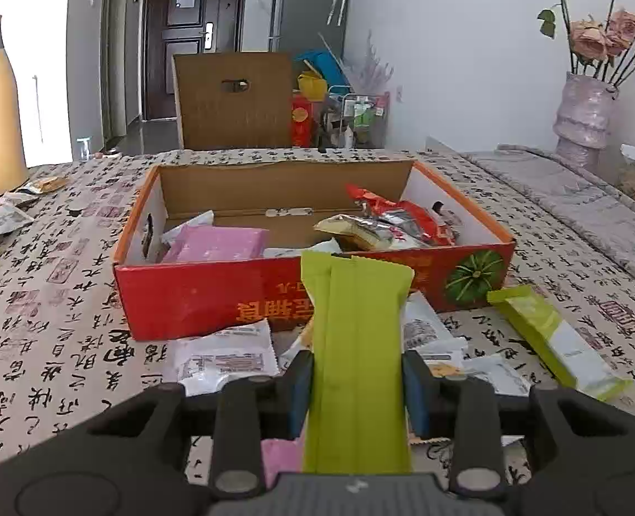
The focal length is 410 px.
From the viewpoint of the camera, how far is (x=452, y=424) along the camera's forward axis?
9.2 centimetres

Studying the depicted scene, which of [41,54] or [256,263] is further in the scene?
[41,54]

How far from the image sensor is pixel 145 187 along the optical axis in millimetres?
390

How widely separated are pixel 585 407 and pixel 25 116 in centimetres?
313.6

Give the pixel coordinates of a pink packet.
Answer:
(215, 243)

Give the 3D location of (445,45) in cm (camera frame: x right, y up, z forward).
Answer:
(51.1, 88.4, 149.2)

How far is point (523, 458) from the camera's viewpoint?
0.219m

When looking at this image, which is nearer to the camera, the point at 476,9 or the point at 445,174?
the point at 445,174

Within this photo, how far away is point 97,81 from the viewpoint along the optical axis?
2851 millimetres

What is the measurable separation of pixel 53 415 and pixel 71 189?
18.21 inches

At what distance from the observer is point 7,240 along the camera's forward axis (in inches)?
16.78

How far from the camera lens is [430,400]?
0.315ft

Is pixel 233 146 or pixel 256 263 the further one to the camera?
pixel 233 146

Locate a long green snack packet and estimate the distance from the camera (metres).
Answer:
(356, 365), 0.133 metres

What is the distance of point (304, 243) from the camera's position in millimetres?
460

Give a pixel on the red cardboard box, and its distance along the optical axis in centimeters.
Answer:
[267,293], 30.0 centimeters

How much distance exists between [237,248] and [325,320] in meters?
0.210

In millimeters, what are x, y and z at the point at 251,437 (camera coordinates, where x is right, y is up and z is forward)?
(-13, -34, 73)

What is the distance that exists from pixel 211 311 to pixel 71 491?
0.252 metres

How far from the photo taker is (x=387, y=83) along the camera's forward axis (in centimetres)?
211.4
